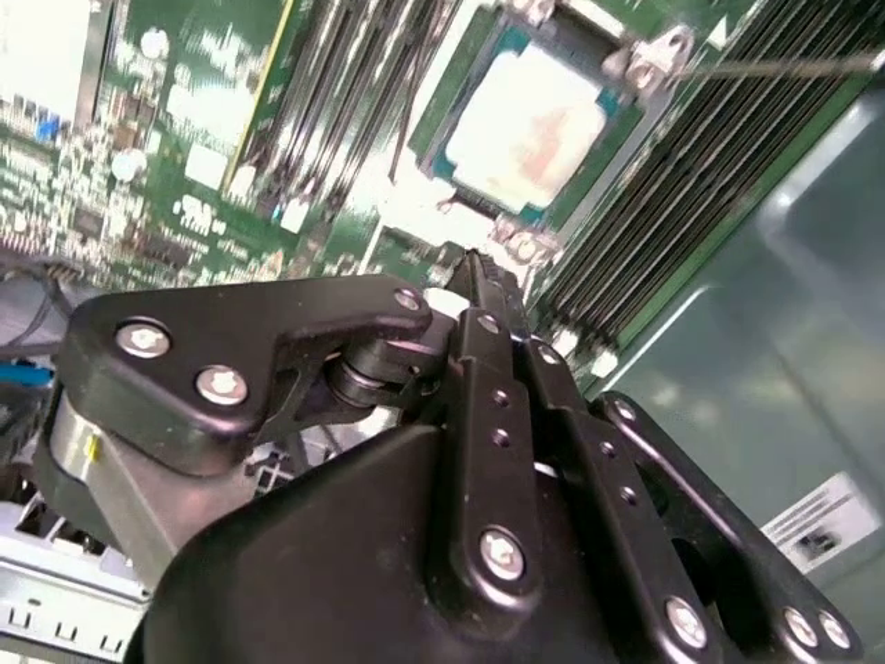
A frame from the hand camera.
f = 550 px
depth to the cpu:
181mm
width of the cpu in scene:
44mm
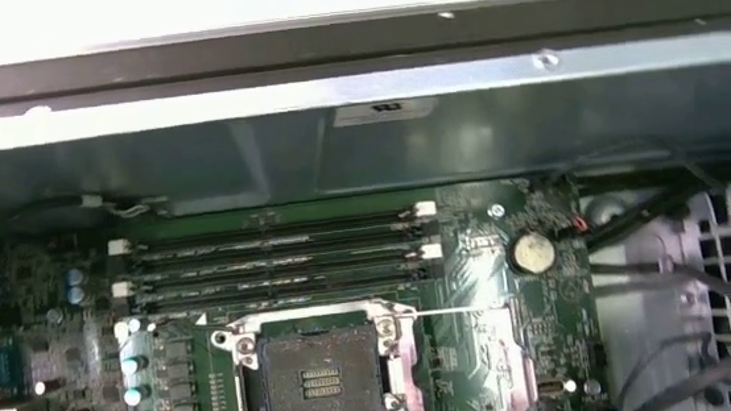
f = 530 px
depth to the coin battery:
259mm
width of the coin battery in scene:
22mm
